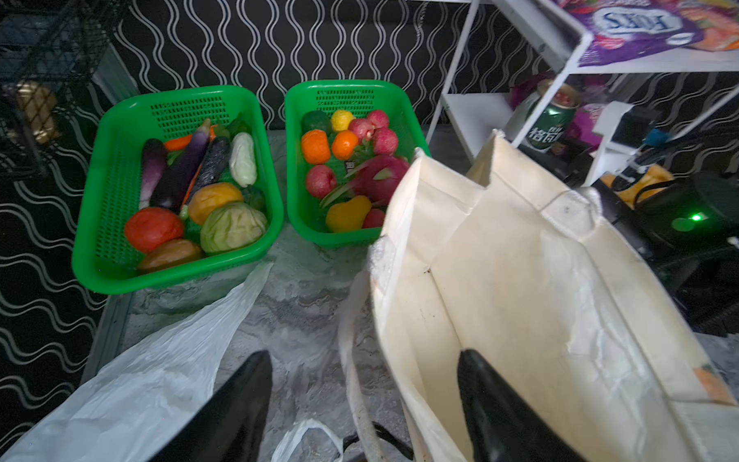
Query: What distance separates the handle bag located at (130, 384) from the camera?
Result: 27.0 centimetres
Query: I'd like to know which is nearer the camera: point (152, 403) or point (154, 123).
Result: point (152, 403)
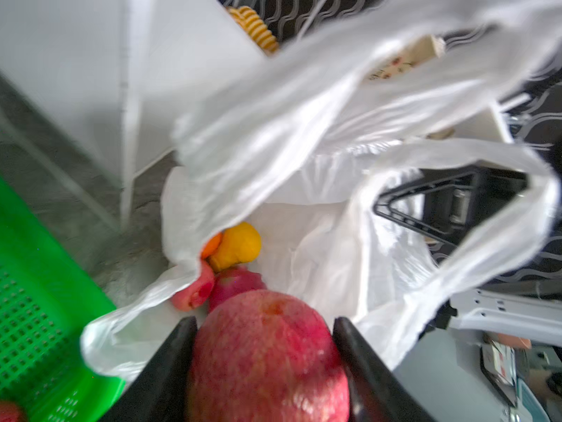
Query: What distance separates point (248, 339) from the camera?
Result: 7.2 centimetres
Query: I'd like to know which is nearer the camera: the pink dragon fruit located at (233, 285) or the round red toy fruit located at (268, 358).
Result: the round red toy fruit
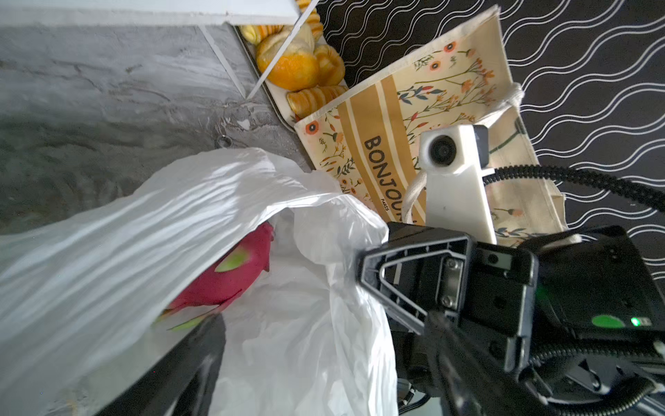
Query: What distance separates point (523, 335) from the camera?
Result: 13.2 centimetres
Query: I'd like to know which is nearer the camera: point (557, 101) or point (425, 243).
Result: point (425, 243)
